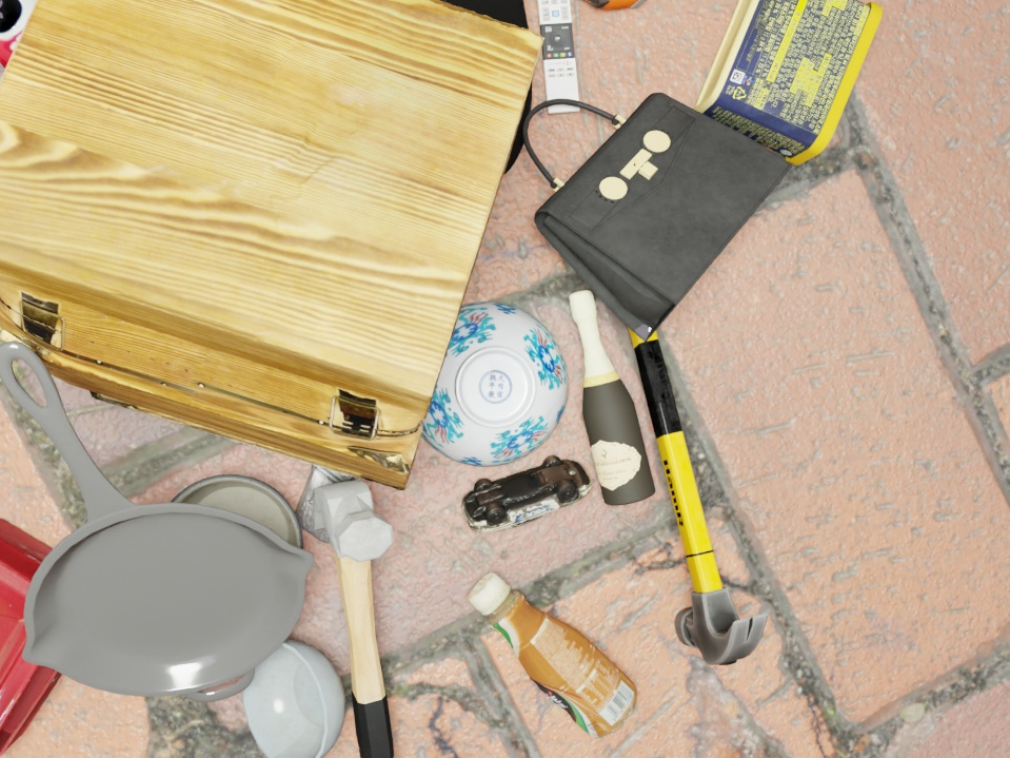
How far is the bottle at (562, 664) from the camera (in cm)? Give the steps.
Opposite edges: (478, 580), (624, 720)
Real size: about 17.3 cm
Apparent size = sqrt((624 - 478)^2 + (720 - 580)^2) = 202 px
Focal length: about 970 px
Depth = focal length * real size / apparent size = 970 * 17.3 / 202 = 83.1 cm
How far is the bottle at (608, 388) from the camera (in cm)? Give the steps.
Opposite edges: (578, 290), (631, 503)
Real size: about 18.8 cm
Apparent size = sqrt((631 - 578)^2 + (503 - 290)^2) = 219 px
Depth = focal length * real size / apparent size = 970 * 18.8 / 219 = 83.3 cm
